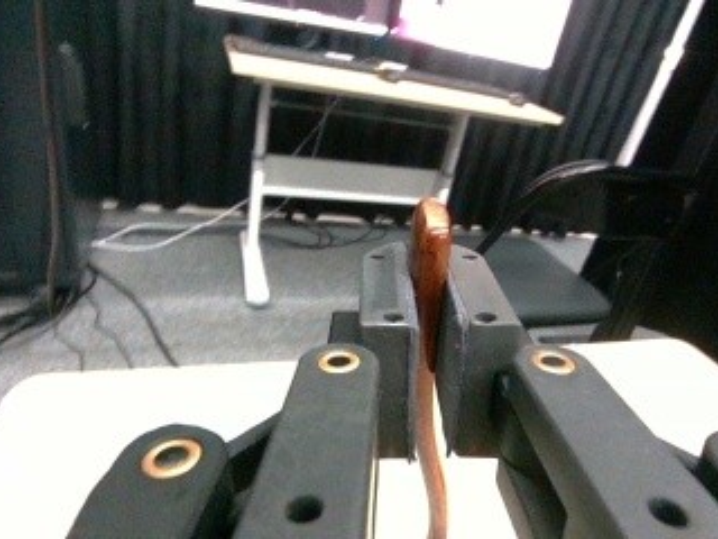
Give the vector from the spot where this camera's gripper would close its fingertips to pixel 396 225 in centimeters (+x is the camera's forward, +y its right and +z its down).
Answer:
(227.8, 17.0, -22.2)

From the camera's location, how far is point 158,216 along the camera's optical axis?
2.028 metres

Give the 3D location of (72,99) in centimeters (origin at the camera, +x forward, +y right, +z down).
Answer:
(121.9, -70.8, -42.0)

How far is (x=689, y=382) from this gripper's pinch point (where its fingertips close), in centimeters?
63.0

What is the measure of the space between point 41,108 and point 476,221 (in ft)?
6.056

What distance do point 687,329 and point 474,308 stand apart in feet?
5.929

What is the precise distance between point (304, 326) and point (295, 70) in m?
0.754

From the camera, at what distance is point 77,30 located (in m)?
1.458

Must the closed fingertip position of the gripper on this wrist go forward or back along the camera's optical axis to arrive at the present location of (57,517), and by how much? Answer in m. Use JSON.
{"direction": "forward", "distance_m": 0.204}

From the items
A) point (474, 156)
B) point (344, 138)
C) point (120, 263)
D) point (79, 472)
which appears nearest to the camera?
point (79, 472)

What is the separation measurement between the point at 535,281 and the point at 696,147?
25.47 inches

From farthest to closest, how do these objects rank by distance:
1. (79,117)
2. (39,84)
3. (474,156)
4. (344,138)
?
(474,156) > (344,138) > (79,117) > (39,84)

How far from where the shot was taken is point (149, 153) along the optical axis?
1.912 metres

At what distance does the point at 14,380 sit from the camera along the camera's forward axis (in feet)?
3.847

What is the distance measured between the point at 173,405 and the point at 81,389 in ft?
0.254

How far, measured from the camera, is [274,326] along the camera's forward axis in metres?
1.528

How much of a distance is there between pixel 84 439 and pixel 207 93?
1.730 m

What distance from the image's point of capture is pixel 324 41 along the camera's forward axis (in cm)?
172.5

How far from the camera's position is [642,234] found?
99.0 centimetres

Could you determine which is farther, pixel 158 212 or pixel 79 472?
pixel 158 212

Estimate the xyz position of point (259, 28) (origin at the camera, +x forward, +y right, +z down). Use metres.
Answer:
(1.724, -0.351, -0.852)

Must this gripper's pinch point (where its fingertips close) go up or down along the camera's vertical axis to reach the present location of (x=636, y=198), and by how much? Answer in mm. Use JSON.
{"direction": "up", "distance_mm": 142}

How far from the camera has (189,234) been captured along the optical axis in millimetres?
1954

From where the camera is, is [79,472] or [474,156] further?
[474,156]

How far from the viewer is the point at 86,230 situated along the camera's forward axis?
1.564 m

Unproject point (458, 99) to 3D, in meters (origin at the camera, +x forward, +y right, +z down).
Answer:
(1.452, 0.300, -0.508)

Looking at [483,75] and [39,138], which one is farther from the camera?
[483,75]
